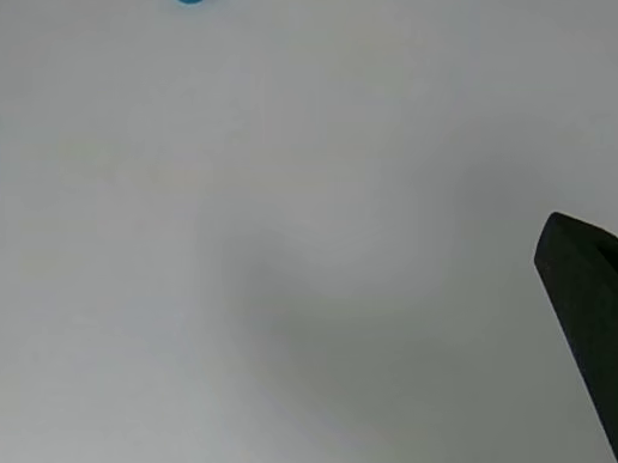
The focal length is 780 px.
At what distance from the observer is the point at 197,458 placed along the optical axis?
0.918ft

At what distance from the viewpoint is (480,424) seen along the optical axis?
28.7cm

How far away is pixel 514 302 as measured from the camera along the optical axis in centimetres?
29.9

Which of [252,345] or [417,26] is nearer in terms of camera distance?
[252,345]

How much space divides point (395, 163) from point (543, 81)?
0.064 metres

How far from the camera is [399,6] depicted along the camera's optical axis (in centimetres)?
32.6

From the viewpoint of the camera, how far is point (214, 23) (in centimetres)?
32.3

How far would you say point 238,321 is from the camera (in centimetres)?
29.3

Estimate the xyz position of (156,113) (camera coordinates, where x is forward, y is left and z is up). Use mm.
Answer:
(313, 62, 48)

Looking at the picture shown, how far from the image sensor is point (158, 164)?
308mm

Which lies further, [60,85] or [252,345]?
[60,85]

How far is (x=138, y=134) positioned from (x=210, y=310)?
7.8 cm

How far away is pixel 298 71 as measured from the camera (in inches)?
12.55

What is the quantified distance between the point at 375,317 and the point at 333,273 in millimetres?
23

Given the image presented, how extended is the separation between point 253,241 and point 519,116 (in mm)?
111

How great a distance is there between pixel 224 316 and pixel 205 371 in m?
0.022

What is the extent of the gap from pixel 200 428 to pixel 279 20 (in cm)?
16.6

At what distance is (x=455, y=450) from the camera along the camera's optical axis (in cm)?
28.4

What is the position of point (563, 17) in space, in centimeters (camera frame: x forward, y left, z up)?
(32.6, -9.6, 8.2)

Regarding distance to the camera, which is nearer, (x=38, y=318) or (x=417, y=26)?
(x=38, y=318)

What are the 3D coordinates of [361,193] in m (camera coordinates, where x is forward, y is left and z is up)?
(0.307, -0.018, 0.014)
